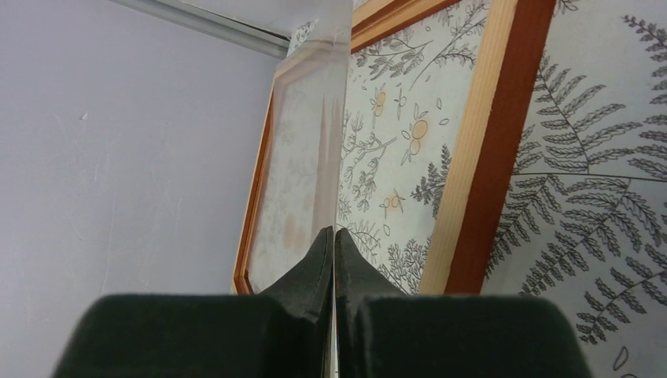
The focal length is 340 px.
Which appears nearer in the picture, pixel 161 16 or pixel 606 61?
pixel 606 61

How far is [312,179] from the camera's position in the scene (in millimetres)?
331

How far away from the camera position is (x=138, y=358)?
3.0 cm

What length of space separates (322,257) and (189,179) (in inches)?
22.13

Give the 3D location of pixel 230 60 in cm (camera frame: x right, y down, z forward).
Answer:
(-17.9, -22.4, 57.2)

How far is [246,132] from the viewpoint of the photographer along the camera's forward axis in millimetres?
613

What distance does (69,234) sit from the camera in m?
0.561

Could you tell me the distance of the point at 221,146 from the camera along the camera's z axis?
0.605 metres

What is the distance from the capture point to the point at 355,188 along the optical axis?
0.815 feet

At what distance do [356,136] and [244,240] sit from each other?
0.325 metres

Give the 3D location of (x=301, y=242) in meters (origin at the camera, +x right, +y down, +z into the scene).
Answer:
(-0.034, 0.048, 0.328)

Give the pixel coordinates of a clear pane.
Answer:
(311, 142)

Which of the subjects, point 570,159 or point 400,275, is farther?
point 400,275

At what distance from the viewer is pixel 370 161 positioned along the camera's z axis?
0.774 ft

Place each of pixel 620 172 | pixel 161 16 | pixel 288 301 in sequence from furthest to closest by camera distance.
pixel 161 16 → pixel 620 172 → pixel 288 301

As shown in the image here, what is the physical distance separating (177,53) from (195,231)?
1.008ft

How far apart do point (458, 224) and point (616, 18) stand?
82 millimetres

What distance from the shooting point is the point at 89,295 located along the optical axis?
23.55 inches
